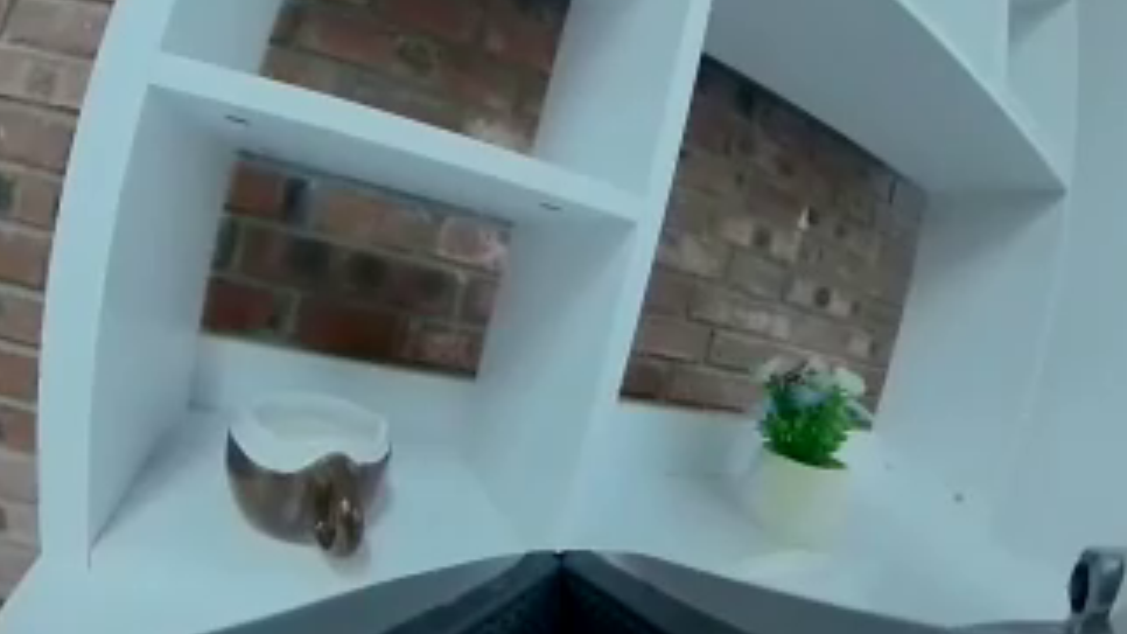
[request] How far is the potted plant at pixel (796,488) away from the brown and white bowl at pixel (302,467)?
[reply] 47.1 centimetres
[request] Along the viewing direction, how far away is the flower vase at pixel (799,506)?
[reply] 50.4 centimetres
